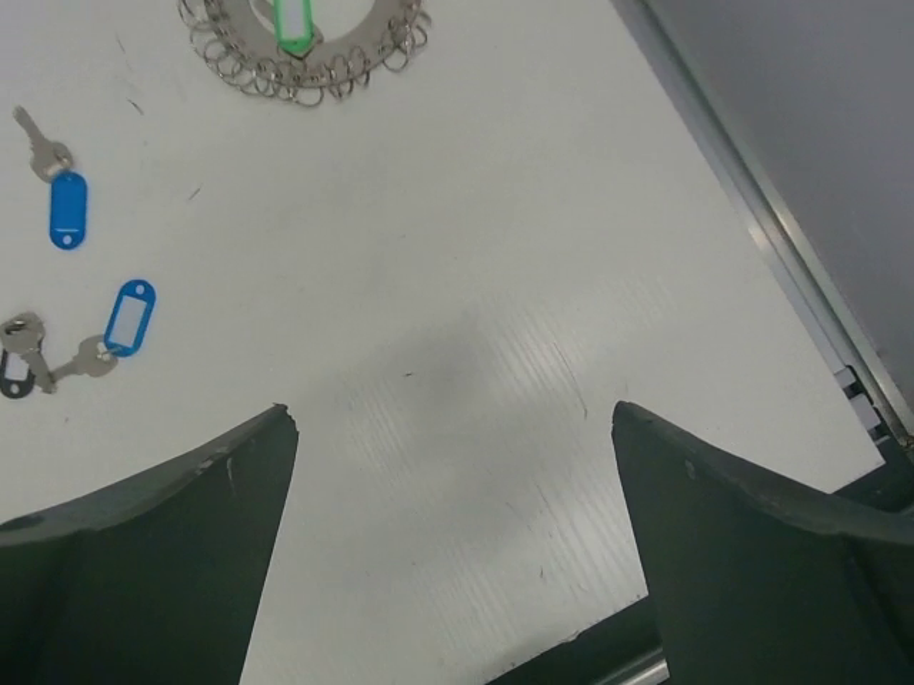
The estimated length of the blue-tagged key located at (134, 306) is 2 in.
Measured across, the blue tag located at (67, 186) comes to 1 in.
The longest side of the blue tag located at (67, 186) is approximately 2 in.
